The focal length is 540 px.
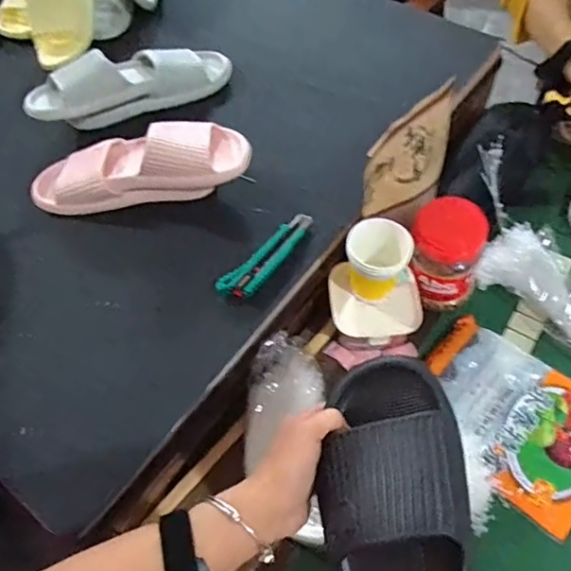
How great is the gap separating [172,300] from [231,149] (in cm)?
27.1

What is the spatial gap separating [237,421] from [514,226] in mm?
460

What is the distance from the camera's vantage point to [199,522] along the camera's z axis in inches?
13.97

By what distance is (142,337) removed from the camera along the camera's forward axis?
2.757ft

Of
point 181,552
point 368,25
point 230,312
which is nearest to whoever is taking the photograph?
point 181,552

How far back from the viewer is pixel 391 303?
2.240 ft

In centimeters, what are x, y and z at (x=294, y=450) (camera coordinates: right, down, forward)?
(0.6, 11.8, 38.3)

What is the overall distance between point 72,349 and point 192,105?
0.423 metres

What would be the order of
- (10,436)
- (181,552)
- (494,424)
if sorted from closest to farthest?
(181,552), (494,424), (10,436)

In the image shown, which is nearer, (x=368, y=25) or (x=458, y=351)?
(x=458, y=351)

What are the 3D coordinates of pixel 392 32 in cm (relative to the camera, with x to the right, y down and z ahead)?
(22.7, -53.6, 113.4)

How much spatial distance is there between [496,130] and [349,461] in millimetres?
624

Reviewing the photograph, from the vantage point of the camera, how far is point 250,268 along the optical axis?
25.90 inches

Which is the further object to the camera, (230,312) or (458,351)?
(230,312)

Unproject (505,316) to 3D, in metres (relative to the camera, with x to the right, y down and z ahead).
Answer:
(0.297, 0.042, 0.724)

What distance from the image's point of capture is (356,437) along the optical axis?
388mm

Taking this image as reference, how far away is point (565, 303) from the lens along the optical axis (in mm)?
693

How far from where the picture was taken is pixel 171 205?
80.2 centimetres

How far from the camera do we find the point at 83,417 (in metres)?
0.797

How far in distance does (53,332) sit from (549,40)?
87.7cm

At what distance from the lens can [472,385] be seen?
26.11 inches

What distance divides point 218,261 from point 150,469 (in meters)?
0.398

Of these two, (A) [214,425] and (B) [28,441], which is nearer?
(A) [214,425]
